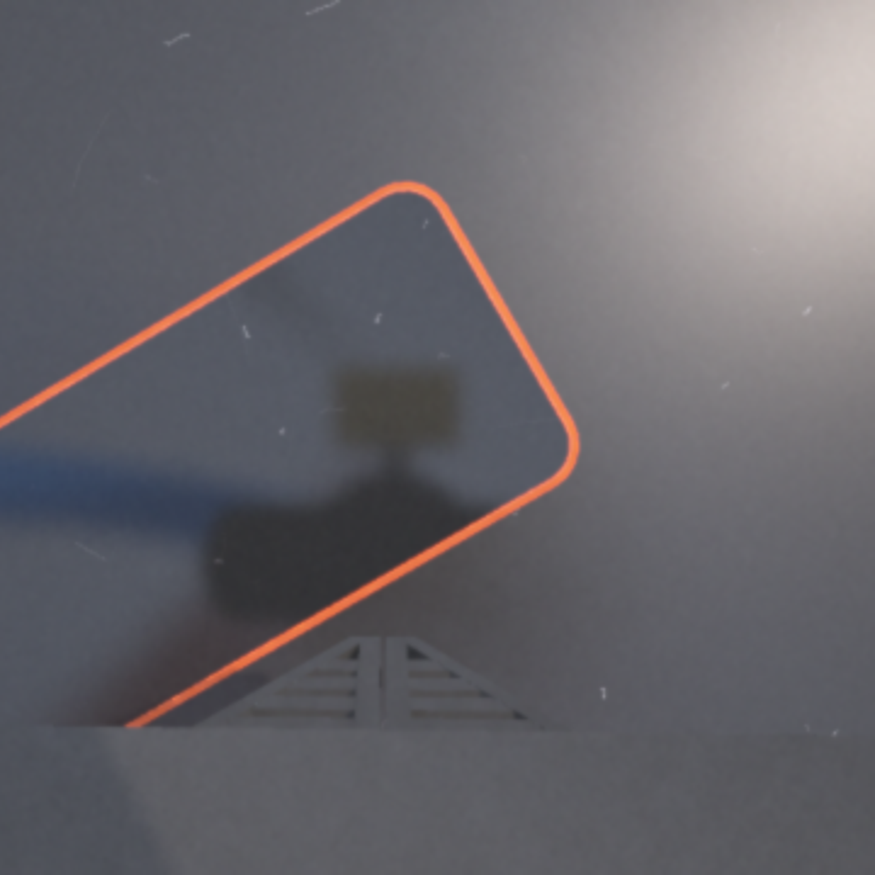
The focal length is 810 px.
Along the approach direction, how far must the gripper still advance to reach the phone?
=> About 0.04 metres, forward only.
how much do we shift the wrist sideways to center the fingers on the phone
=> From here, 0.03 metres to the left.
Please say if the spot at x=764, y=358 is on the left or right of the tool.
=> I'm going with right.
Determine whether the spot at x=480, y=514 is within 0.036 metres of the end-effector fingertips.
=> No
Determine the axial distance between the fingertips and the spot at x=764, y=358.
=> Looks like 0.06 metres.
